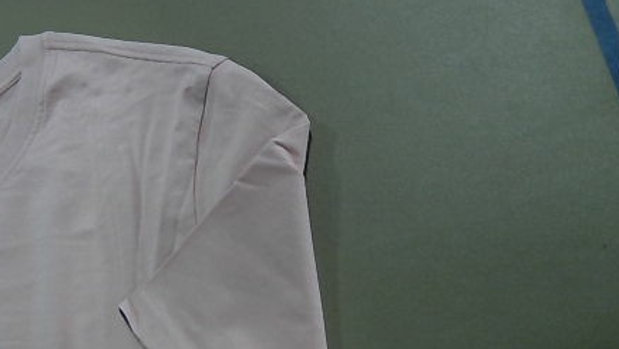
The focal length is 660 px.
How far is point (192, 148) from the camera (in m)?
0.382
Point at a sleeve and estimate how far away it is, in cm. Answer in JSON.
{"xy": [226, 315], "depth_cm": 34.8}
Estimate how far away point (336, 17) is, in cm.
37.3
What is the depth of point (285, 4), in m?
0.387
